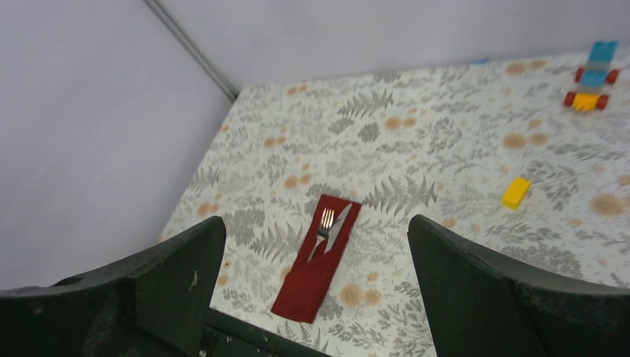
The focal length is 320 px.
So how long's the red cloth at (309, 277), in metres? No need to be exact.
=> 0.26 metres.
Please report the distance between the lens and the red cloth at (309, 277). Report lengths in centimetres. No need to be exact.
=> 63 centimetres.
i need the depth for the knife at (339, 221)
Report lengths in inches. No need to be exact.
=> 26 inches.
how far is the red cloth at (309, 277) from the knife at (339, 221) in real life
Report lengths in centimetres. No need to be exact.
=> 13 centimetres.
